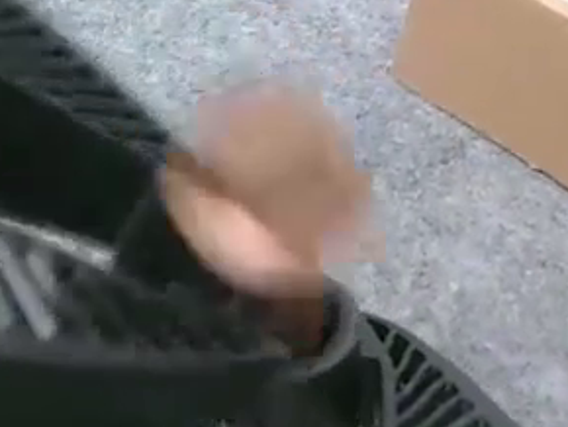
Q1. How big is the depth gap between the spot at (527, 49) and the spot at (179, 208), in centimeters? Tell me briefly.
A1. That's about 18 cm.

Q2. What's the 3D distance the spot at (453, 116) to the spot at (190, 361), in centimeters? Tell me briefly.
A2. roughly 24 cm

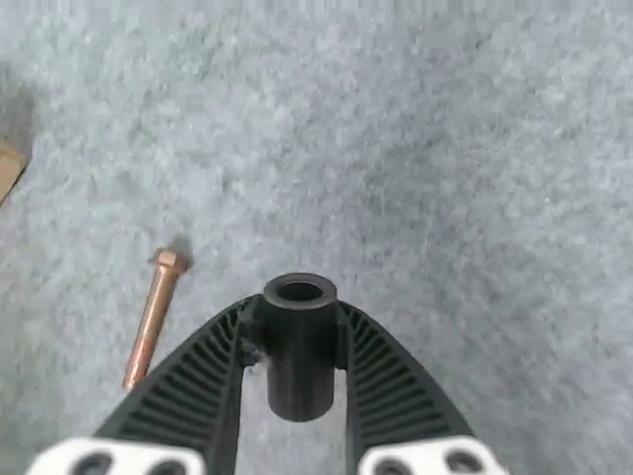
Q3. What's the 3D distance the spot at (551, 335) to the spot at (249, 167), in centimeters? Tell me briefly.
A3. roughly 16 cm

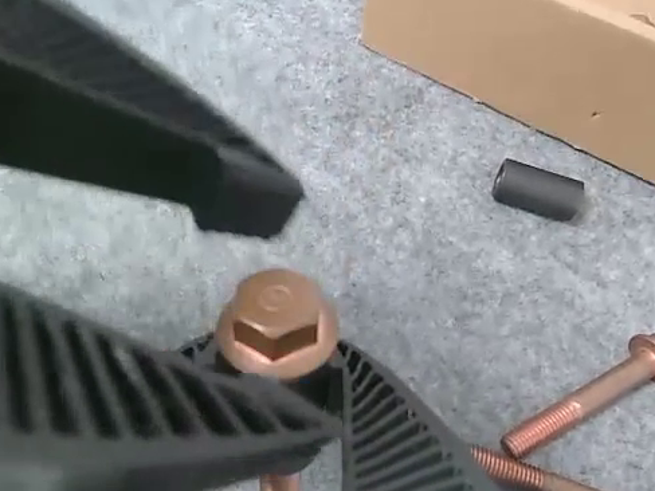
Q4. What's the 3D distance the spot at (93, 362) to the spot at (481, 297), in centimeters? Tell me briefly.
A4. roughly 20 cm

